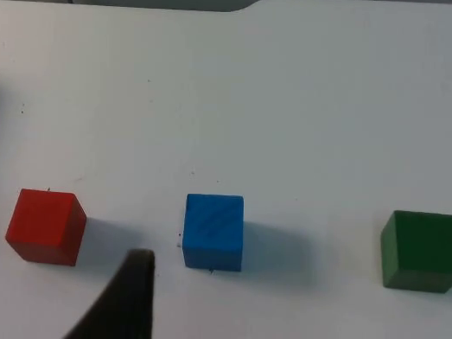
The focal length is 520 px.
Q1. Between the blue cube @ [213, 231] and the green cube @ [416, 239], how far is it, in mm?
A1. Approximately 158 millimetres

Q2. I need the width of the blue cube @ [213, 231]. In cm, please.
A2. Approximately 4.7 centimetres

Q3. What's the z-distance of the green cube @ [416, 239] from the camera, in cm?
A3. Approximately 41.5 centimetres

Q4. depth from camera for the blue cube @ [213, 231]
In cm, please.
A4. Approximately 43.3 centimetres

